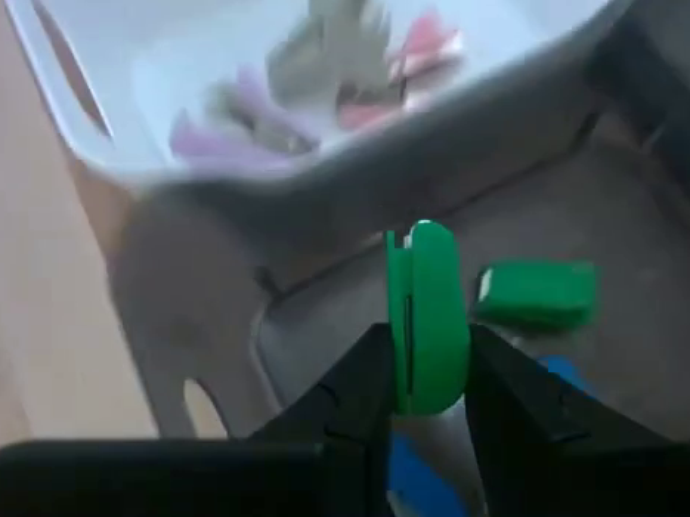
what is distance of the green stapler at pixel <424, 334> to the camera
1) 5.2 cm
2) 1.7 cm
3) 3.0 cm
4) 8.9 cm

4) 8.9 cm

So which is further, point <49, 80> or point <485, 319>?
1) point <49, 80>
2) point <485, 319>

2) point <485, 319>

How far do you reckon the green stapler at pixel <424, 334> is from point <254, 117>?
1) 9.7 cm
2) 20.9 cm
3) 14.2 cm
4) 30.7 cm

3) 14.2 cm

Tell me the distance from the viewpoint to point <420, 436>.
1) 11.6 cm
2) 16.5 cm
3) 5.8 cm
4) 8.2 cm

2) 16.5 cm

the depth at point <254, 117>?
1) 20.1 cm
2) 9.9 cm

1) 20.1 cm

